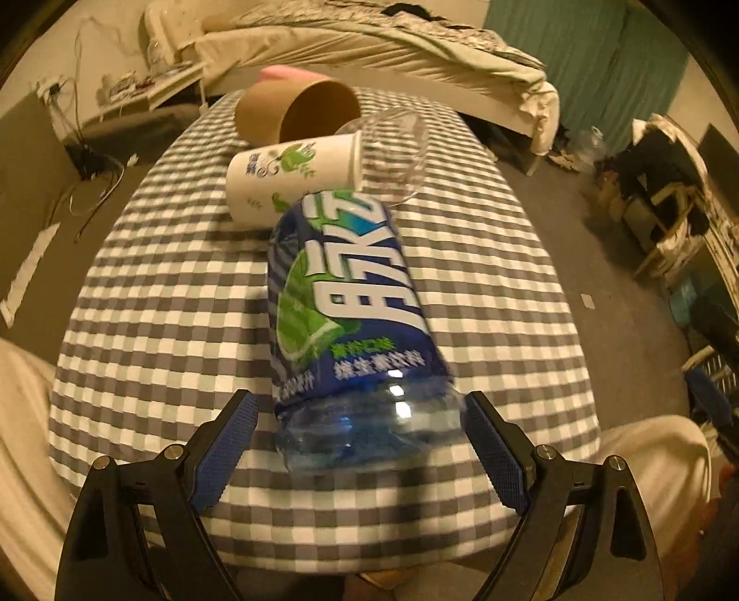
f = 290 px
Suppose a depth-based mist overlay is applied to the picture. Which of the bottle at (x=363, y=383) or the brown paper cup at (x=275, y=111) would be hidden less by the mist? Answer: The bottle.
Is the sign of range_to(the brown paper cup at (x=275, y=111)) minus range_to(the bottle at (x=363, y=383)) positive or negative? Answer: Positive.
